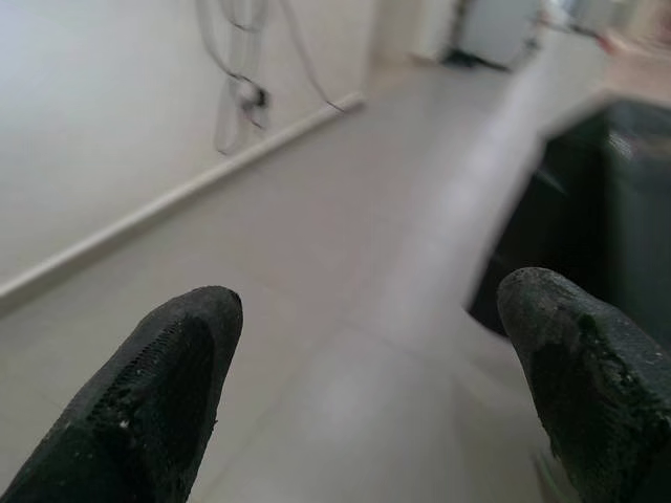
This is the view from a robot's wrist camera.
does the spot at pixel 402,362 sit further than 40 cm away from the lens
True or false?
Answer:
True
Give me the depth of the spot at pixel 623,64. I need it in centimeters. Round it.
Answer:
96
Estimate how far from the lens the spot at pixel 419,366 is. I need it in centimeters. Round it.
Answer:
95
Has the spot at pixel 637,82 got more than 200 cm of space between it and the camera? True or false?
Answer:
False
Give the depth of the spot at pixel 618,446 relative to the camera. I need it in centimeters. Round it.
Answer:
6
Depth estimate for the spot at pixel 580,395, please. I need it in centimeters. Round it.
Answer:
7
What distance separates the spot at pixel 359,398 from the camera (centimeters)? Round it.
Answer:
88
